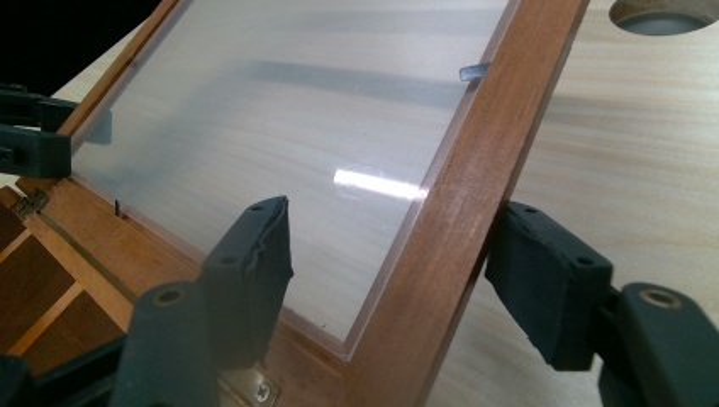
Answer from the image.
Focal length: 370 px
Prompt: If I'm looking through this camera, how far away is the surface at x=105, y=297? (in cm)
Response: About 11.7 cm.

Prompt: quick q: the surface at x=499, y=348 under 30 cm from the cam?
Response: Yes.

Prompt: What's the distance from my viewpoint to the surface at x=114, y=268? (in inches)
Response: About 5.1 in.

